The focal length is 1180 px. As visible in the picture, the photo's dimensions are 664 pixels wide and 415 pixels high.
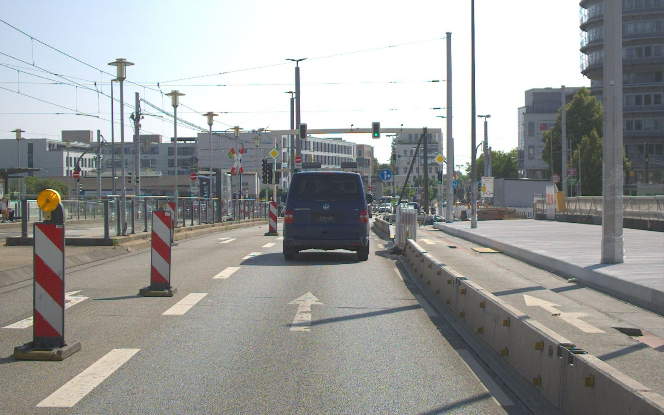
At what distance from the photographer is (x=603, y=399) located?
657 cm

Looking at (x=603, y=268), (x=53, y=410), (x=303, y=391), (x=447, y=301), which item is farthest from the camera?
(x=603, y=268)

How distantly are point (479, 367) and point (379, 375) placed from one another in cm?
97

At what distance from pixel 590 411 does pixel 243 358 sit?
4393 millimetres

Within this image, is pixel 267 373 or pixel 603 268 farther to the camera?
pixel 603 268

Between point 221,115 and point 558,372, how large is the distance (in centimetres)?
4113

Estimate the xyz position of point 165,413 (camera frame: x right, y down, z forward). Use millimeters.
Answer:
(-1134, 1436, 8163)

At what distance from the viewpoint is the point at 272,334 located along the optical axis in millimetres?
12484

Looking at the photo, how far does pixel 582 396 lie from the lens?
7050 mm

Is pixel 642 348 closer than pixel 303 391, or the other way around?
pixel 303 391

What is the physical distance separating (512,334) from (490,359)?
867 mm

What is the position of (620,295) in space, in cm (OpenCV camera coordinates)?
(455, 144, 1857)

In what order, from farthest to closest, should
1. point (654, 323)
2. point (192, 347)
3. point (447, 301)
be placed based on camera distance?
point (447, 301) > point (654, 323) > point (192, 347)

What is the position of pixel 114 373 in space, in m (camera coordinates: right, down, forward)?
(-1.77, 1.39, 9.76)

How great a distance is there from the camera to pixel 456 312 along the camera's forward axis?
14.4 m

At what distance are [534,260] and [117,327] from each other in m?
16.2

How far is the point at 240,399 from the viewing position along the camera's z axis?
8.71 metres

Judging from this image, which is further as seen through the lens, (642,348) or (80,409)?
(642,348)

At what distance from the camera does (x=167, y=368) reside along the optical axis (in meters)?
10.1

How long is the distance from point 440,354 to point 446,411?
2845mm

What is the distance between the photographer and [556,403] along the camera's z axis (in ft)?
25.4

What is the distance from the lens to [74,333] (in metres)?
12.5

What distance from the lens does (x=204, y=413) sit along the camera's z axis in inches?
316
